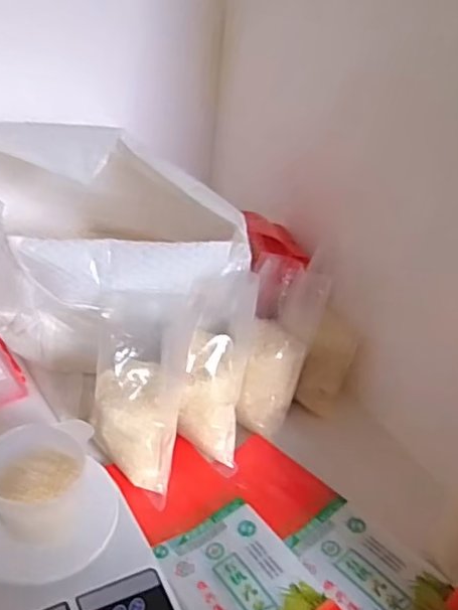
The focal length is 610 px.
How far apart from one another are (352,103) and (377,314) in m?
0.224

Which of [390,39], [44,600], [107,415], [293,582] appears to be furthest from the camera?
[390,39]

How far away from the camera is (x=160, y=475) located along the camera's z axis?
561mm

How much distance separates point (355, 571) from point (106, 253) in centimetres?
34.6

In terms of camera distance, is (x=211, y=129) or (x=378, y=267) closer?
(x=378, y=267)

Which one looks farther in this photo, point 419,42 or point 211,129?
point 211,129

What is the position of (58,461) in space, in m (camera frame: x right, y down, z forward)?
(-0.135, 0.124, 0.461)

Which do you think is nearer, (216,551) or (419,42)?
(216,551)

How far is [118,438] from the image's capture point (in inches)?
21.02

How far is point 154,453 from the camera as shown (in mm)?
544

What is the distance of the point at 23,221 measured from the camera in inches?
29.92

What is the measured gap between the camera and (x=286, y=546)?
50.5 centimetres

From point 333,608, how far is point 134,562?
0.161 metres

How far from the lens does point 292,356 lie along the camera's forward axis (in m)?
0.620

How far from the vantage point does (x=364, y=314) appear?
66.2 centimetres

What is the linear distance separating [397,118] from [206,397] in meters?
0.334

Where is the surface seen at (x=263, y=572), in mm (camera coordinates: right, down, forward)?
(29, 221, 489)

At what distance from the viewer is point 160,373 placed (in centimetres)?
53.6

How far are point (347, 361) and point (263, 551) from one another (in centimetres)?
23.4

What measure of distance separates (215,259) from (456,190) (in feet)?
0.739

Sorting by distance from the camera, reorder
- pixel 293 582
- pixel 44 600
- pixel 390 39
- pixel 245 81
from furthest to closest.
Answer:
pixel 245 81 → pixel 390 39 → pixel 293 582 → pixel 44 600

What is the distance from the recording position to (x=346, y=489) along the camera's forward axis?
662 mm

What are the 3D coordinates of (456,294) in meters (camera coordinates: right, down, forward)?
(0.204, -0.006, 0.598)
